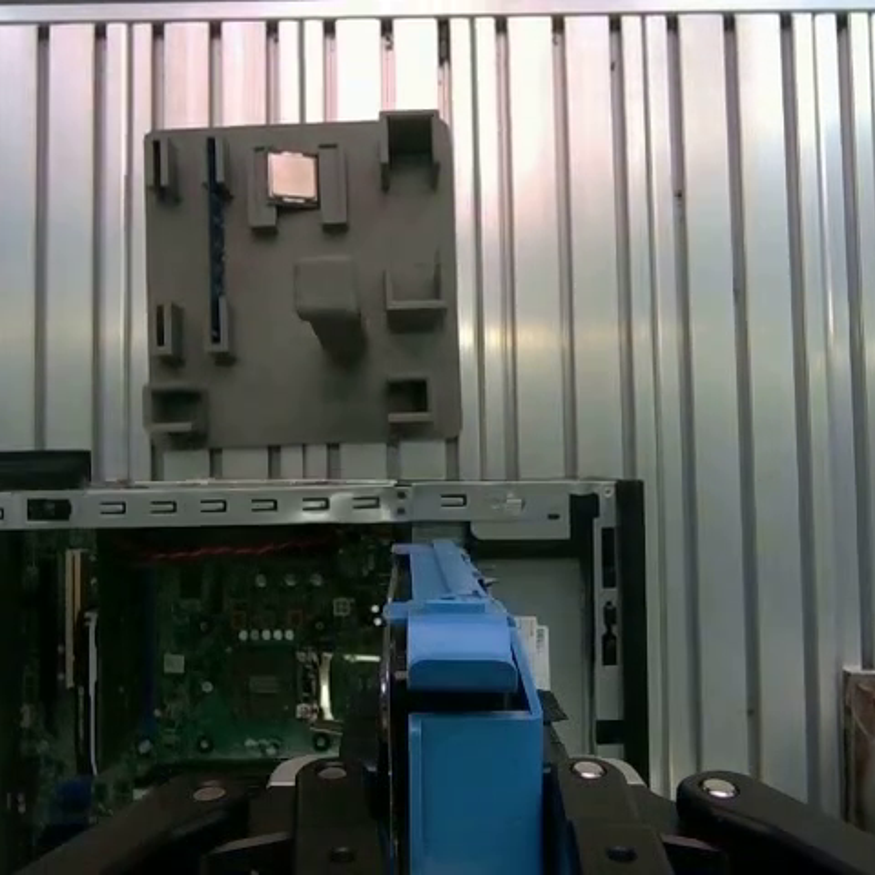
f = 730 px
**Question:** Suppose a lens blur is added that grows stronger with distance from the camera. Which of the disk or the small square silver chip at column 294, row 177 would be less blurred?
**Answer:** the disk

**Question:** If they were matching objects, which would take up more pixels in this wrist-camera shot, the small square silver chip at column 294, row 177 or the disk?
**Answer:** the disk

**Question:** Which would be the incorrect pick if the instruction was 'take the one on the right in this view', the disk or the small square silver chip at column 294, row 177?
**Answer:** the small square silver chip

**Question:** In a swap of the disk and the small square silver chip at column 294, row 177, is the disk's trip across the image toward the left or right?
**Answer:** left

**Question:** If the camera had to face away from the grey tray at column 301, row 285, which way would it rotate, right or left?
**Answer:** right

